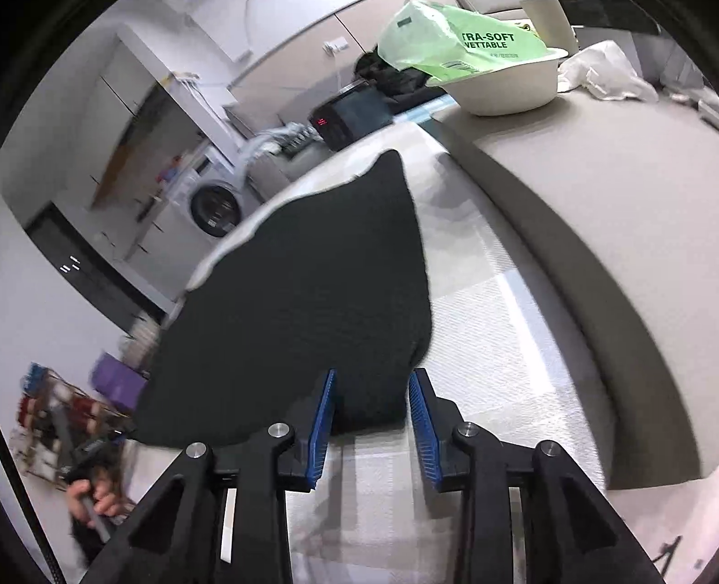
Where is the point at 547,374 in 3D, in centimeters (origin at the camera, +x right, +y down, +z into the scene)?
(9.1, 3.9, 10.9)

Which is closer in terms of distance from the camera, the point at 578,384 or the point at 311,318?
the point at 578,384

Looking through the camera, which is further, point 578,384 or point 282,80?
point 282,80

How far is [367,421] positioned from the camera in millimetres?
146

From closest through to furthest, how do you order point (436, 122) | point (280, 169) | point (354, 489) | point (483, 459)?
1. point (483, 459)
2. point (354, 489)
3. point (436, 122)
4. point (280, 169)

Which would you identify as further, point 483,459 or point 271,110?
point 271,110

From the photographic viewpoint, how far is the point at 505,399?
11.5cm

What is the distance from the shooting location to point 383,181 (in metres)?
0.337

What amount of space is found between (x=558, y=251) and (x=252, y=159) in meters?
1.934

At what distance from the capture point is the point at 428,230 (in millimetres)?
233

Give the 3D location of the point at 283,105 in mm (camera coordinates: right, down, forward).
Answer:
(-704, -1701, 2070)

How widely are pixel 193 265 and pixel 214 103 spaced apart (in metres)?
1.773

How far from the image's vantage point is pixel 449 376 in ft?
0.461

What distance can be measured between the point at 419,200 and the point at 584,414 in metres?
0.243

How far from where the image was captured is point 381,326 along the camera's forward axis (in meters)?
0.187

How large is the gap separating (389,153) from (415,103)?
2.962 ft

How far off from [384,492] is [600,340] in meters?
0.126

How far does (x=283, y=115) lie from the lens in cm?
210.7

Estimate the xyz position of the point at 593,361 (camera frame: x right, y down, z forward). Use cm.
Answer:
(11.3, 3.2, 9.7)

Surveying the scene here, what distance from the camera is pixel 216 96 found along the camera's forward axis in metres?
1.770

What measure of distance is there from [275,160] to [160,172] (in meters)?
2.015

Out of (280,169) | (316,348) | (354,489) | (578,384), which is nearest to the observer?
(578,384)

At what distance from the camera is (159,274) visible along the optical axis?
288.5cm
